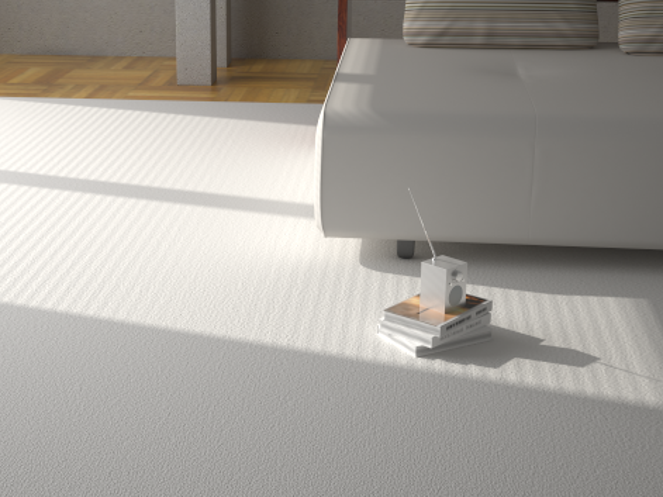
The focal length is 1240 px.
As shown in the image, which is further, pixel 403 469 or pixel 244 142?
pixel 244 142

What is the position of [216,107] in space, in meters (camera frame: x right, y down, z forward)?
(-0.61, -0.74, 6.50)

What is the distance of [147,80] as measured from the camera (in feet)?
23.6

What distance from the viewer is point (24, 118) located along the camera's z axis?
244 inches

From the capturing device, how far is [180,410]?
307 centimetres

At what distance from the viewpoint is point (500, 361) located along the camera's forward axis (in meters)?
3.40

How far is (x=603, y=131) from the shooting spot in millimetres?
3946

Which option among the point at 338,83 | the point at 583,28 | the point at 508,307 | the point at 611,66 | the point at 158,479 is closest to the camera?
the point at 158,479

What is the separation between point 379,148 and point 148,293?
34.2 inches

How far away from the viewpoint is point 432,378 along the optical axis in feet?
10.8

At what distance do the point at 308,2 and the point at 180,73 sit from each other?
1.19 meters

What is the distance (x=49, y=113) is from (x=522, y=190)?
3.14 meters

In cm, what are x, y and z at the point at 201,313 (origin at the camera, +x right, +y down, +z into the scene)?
(-39, 19, 369)

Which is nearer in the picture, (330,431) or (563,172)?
(330,431)

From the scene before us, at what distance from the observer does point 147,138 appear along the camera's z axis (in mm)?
5814

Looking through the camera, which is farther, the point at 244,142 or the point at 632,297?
the point at 244,142

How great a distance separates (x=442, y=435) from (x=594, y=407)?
43cm

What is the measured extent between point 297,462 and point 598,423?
0.76 meters

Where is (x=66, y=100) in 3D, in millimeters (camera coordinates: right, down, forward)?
(-1431, -800, 6636)

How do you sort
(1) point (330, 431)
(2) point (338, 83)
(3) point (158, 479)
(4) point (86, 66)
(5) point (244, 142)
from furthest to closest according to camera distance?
1. (4) point (86, 66)
2. (5) point (244, 142)
3. (2) point (338, 83)
4. (1) point (330, 431)
5. (3) point (158, 479)

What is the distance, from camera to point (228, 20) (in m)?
7.63

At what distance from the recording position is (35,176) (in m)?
5.14

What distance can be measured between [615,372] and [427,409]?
1.87 ft
